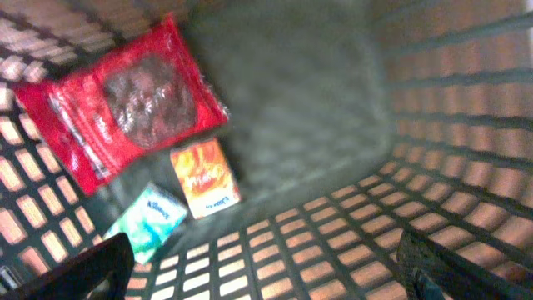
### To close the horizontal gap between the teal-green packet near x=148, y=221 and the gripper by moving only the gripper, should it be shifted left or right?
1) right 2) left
2) left

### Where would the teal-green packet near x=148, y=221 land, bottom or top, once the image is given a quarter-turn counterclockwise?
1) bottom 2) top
1) bottom

